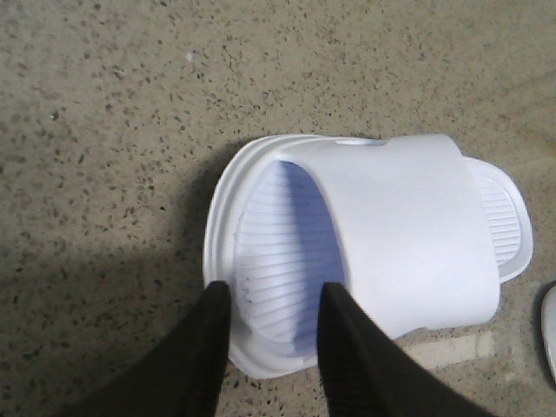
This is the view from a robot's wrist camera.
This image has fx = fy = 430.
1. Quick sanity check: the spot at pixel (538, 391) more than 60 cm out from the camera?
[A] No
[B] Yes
A
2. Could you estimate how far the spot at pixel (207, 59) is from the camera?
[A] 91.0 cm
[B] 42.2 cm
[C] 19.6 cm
C
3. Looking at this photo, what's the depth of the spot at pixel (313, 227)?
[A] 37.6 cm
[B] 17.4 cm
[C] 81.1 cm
B
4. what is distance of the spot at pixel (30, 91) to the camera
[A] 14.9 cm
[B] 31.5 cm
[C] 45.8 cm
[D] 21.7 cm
A
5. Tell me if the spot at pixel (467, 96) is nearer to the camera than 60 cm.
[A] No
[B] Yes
B
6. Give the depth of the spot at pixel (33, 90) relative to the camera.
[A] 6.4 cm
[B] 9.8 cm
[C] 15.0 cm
C
